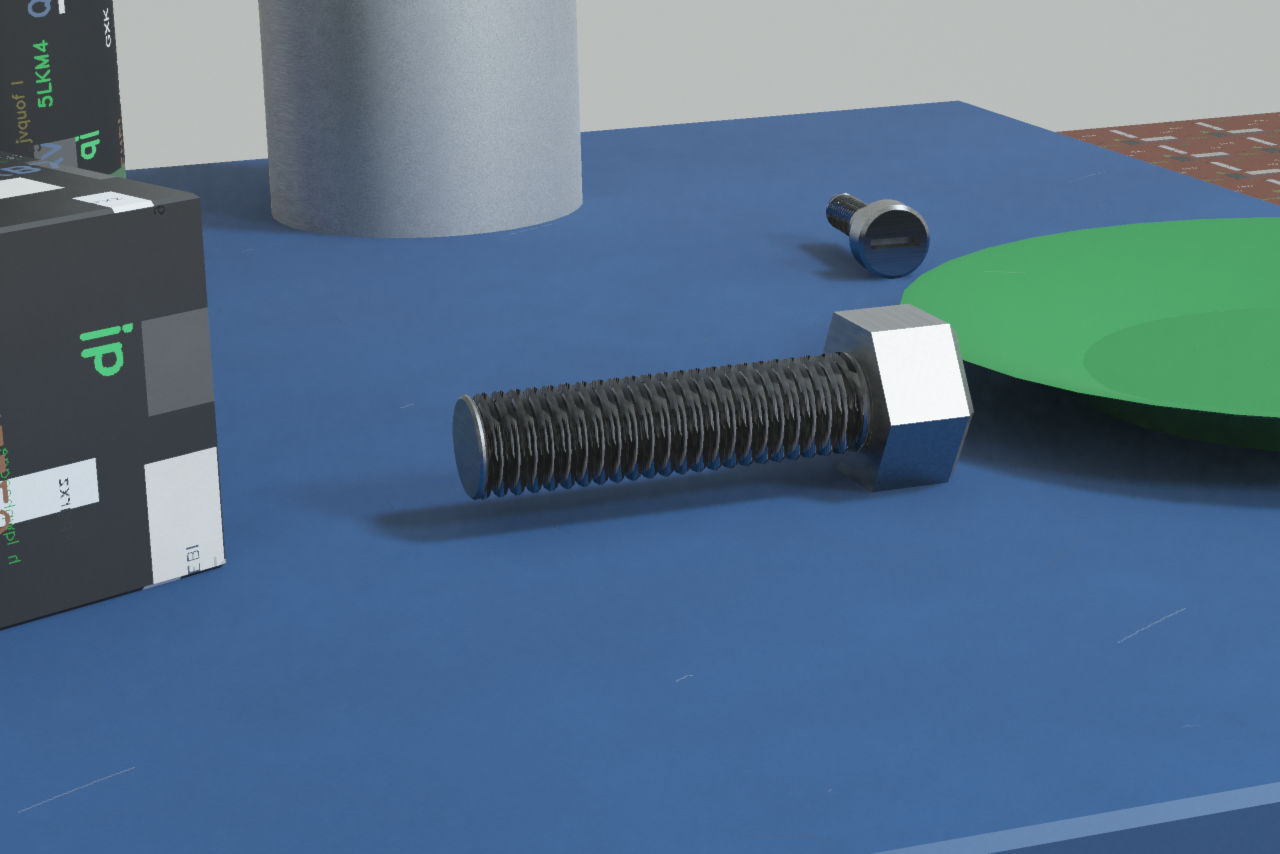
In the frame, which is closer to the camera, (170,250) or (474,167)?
(170,250)

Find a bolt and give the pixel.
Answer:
(881, 234)

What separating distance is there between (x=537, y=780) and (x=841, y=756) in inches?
1.74

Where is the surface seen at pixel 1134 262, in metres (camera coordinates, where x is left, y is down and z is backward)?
(-0.117, -0.039, -0.643)

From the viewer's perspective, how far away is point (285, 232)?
2.500ft

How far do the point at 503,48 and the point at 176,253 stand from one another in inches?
11.57

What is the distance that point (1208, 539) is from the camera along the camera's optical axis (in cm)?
48.4

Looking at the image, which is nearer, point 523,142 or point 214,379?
point 214,379

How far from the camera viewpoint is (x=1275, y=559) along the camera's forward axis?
1.550 ft

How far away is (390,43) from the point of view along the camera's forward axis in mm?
736

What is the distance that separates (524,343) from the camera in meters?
0.633

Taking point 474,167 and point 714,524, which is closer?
point 714,524

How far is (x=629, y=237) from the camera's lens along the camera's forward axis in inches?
29.29

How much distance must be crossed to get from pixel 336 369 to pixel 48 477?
16.5 cm

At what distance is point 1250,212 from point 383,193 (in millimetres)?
240

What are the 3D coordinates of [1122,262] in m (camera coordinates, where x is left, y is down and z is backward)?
(-0.114, -0.039, -0.642)

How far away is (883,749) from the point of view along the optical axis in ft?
1.298

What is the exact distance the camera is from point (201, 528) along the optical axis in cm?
47.7
